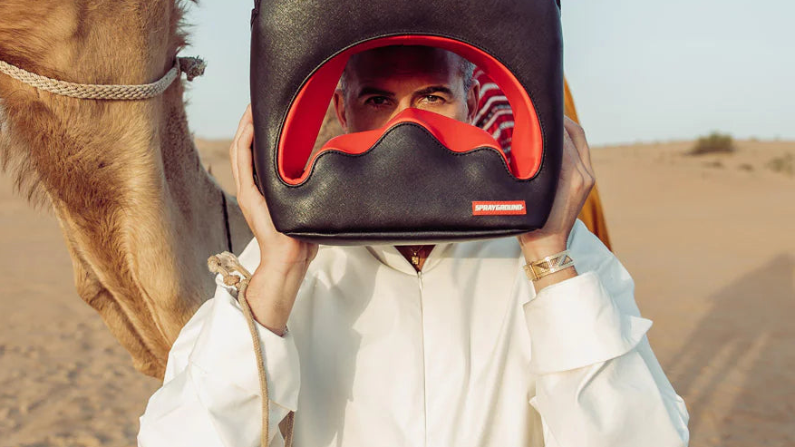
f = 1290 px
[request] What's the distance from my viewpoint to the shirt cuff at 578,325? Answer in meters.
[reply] 1.288
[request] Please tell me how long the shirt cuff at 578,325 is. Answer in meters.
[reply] 0.124
